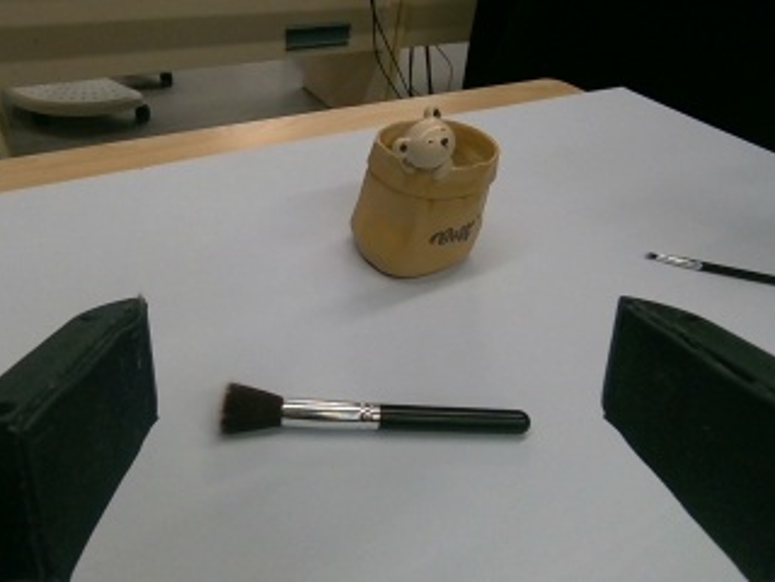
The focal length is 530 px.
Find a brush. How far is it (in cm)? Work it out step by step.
Position in the image: (255, 411)
Opposite edges: (224, 408), (483, 408)
Size in pixels = 483 − 224 = 259 px
True size ≈ 12.4 cm
Depth = focal length × true size ÷ size in pixels = 530 × 12.4 ÷ 259 = 25.4 cm
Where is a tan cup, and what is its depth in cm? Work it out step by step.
Position in the image: (415, 224)
Opposite edges: (364, 182), (481, 214)
Size in pixels = √((481 − 364)² + (214 − 182)²) = 121 px
True size ≈ 7.4 cm
Depth = focal length × true size ÷ size in pixels = 530 × 7.4 ÷ 121 = 32.4 cm
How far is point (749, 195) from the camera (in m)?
0.46
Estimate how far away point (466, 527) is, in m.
0.22
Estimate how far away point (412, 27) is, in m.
1.66
